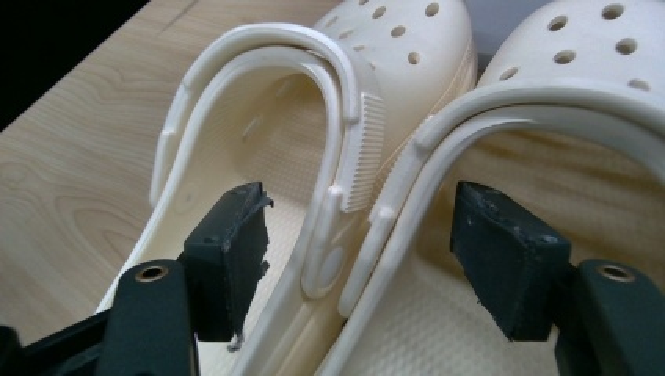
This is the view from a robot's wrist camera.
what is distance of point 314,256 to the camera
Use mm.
~107 millimeters.
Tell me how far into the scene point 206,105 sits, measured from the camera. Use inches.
~5.3 inches.
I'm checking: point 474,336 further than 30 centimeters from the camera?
No.
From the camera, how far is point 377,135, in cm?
~10.7 centimeters.
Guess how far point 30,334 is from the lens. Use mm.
~198 millimeters.
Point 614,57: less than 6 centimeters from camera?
No.
